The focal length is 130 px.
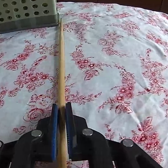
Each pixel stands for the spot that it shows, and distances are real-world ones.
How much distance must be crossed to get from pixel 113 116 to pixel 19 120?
0.095m

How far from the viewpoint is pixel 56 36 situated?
201 mm

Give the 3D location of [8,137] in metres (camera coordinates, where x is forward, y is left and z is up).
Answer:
(0.106, 0.071, -0.055)

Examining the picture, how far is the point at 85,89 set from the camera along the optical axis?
0.144 meters

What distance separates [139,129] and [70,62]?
116 millimetres

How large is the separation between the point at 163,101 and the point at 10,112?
0.176 meters

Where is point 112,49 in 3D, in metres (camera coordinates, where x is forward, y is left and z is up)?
(0.188, -0.043, 0.050)

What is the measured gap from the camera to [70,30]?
0.213m

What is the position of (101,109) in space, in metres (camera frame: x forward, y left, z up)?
(0.131, -0.018, -0.026)

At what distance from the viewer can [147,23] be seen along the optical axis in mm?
254

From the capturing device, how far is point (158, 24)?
25.8cm

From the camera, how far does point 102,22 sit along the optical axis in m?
0.235

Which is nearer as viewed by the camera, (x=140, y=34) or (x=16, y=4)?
(x=16, y=4)

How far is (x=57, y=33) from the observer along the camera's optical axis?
205 mm

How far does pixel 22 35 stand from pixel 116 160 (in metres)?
0.230

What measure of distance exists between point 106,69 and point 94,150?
0.369 ft

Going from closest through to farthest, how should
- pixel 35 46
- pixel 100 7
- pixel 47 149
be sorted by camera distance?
1. pixel 47 149
2. pixel 35 46
3. pixel 100 7

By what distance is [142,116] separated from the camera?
0.127m

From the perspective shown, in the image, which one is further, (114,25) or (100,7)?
(100,7)

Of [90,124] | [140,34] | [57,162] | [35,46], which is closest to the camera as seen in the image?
[57,162]

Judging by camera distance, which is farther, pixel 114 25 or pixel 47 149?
pixel 114 25

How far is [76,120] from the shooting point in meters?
0.098

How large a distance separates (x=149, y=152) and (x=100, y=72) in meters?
0.109
